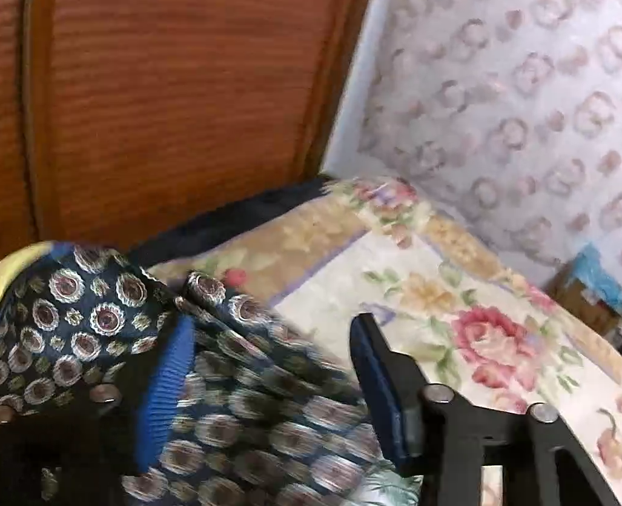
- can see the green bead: No
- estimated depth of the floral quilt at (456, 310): 69.2 centimetres
